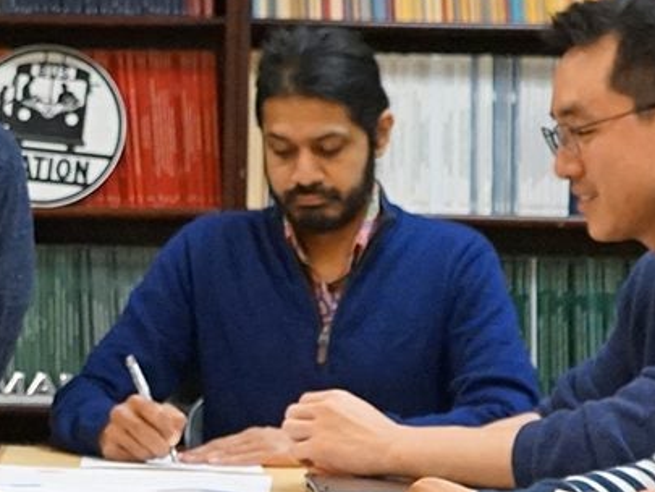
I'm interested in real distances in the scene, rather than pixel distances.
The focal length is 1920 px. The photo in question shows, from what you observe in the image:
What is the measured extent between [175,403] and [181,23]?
2.24ft

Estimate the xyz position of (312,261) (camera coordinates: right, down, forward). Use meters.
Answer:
(-0.02, 0.02, 3.11)

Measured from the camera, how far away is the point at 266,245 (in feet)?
10.1

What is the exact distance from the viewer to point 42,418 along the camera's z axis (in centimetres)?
349

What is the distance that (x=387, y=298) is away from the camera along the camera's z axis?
3.01 metres

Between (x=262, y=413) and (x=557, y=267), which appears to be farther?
(x=557, y=267)

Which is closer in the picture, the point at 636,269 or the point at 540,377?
the point at 636,269

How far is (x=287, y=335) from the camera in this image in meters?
3.04

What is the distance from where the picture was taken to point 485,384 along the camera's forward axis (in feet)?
9.45

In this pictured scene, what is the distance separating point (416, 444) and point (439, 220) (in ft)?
3.02

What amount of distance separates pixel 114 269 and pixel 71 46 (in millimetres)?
421

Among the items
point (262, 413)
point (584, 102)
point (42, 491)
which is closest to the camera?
point (42, 491)

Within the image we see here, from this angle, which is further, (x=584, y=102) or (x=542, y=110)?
(x=542, y=110)

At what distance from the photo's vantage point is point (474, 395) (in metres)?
2.86

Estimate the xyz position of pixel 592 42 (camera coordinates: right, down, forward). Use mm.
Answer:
(359, -275, 2603)

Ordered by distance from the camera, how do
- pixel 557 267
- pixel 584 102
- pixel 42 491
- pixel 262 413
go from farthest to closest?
1. pixel 557 267
2. pixel 262 413
3. pixel 584 102
4. pixel 42 491

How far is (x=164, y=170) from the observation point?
3.51 metres

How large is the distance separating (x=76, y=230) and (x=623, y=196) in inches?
54.7

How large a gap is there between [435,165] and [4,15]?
825 millimetres

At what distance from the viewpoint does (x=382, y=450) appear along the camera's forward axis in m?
2.34

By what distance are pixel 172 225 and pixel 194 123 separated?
210mm

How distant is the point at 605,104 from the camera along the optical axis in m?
2.56

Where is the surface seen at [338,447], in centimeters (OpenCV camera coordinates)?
(1, 25, 235)
